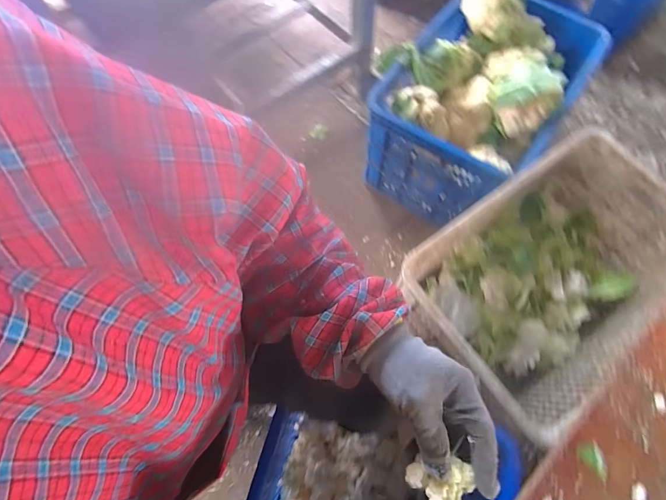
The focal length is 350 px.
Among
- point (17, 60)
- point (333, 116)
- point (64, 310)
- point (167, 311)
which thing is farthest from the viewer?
point (333, 116)

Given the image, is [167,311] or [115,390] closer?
[115,390]

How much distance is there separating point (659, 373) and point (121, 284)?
62.4 centimetres

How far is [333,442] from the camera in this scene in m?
0.671

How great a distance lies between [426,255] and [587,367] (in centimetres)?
35.9

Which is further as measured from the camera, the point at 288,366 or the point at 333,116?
the point at 333,116

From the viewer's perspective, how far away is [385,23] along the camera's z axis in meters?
1.215

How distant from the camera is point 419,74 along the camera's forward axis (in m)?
0.759

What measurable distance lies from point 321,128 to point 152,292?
0.948 meters

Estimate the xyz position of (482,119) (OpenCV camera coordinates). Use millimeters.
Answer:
(343, -296, 792)

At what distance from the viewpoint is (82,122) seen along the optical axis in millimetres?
160

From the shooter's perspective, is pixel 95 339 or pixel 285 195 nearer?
pixel 95 339

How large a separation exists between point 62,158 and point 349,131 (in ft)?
3.160

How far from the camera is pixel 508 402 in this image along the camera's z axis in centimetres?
51.0

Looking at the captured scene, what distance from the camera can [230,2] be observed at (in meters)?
1.311

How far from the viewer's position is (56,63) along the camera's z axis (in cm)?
14.6

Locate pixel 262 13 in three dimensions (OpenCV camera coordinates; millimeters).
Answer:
(-260, -874, 1302)

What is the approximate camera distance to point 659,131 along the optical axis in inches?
42.12

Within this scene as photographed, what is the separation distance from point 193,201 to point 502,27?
940mm

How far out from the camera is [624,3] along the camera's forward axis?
40.38 inches

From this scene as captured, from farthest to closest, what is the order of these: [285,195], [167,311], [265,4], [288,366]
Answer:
[265,4]
[288,366]
[285,195]
[167,311]

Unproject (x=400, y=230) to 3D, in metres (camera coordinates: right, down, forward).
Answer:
(0.183, -0.051, 0.929)

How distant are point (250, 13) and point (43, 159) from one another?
1439mm
